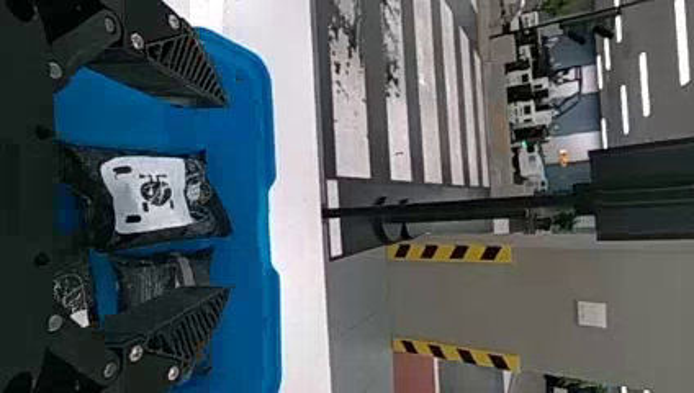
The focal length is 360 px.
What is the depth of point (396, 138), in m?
2.726
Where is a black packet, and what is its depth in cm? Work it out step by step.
Pixel: (148, 194)
Endpoints: (139, 153), (151, 242)
Size in pixels = √((151 − 139)² + (242 − 153)²) = 90 px
Physical size ≈ 6.7 cm
Depth = focal length × physical size ÷ size in pixels = 360 × 6.7 ÷ 90 = 26.8 cm
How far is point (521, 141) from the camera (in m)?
7.356
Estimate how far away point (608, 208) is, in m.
1.253
